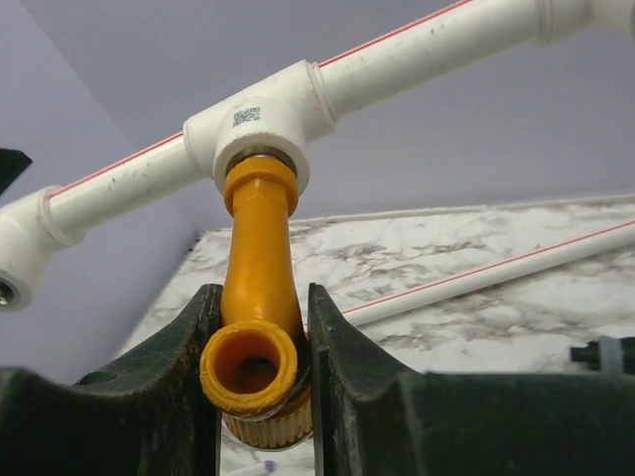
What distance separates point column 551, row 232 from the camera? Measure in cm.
Estimated at 58.1 cm.
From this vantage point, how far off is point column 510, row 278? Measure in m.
Roughly 0.550 m from the viewpoint.
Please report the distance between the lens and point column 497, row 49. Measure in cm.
It's roughly 17.8 cm from the lens.
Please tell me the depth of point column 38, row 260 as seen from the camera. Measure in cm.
21.1 cm.
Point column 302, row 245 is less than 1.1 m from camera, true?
yes
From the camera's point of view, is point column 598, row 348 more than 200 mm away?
yes
